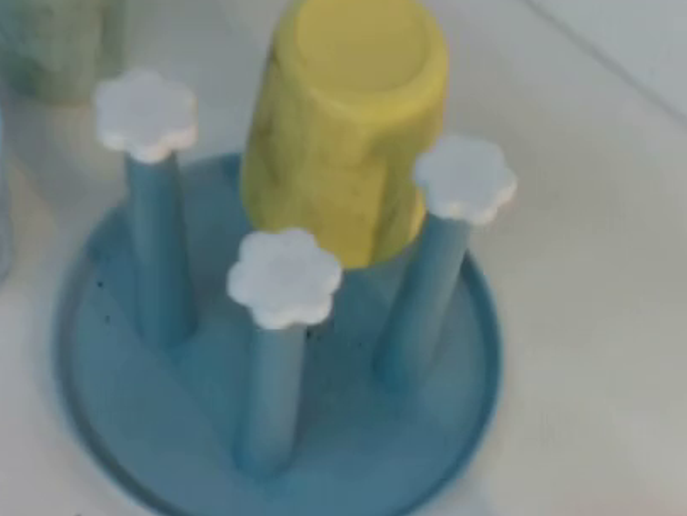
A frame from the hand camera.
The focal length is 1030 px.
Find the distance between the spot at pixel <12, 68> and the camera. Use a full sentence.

The estimated depth of the spot at pixel <12, 68> from the camera is 48.1 cm.

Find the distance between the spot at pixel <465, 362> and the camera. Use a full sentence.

The estimated depth of the spot at pixel <465, 362> from the camera is 45.1 cm.

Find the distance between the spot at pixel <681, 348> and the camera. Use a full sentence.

The estimated depth of the spot at pixel <681, 348> from the camera is 47.4 cm.

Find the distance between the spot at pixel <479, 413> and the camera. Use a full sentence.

The estimated depth of the spot at pixel <479, 413> from the camera is 43.8 cm.

